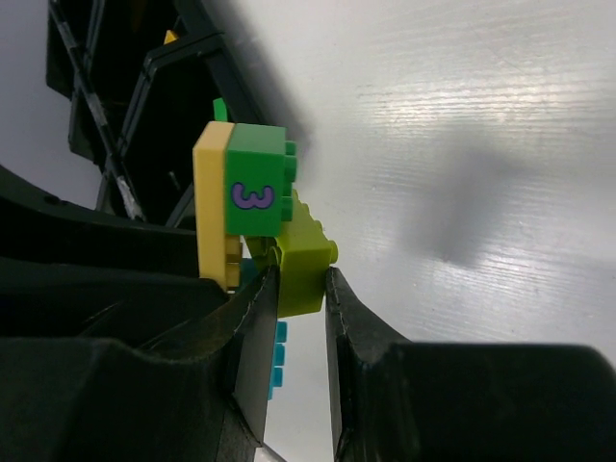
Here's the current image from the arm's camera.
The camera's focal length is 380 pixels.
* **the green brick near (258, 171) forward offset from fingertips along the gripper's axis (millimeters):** 14
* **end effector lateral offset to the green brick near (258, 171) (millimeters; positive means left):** 14
